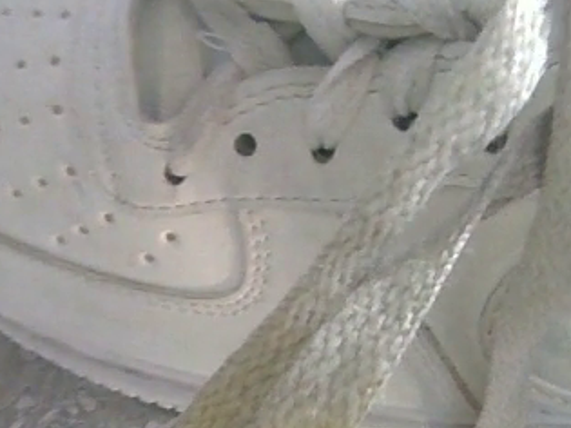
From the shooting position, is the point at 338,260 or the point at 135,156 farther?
the point at 135,156

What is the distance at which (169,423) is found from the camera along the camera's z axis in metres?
0.172

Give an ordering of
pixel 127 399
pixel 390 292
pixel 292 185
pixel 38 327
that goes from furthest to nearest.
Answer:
pixel 127 399 > pixel 38 327 > pixel 292 185 > pixel 390 292

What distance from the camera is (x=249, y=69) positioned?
115 mm

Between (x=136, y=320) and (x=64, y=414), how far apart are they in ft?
0.191

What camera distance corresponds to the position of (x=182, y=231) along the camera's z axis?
0.123 metres

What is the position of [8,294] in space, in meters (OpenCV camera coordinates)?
(-0.058, 0.017, 0.142)

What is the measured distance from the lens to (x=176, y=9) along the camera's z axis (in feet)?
0.395

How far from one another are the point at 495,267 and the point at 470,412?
32mm

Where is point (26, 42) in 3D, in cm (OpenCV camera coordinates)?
(-4.9, -3.3, 13.3)

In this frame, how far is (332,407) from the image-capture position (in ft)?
0.252

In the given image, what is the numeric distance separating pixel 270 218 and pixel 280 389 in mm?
46

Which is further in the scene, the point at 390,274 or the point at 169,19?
the point at 169,19

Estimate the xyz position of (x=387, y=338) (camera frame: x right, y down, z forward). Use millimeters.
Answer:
(11, 13, 79)

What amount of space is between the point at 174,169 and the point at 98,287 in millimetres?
31

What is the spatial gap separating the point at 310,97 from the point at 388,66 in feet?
0.040

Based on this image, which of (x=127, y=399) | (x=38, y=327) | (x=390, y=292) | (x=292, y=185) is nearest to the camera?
(x=390, y=292)

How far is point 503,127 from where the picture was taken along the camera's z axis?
8.5cm

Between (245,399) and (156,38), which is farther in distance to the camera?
(156,38)

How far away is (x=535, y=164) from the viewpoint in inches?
3.84

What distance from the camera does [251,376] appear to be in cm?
8.0

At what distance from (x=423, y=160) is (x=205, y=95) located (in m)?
0.046

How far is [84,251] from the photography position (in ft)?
0.424
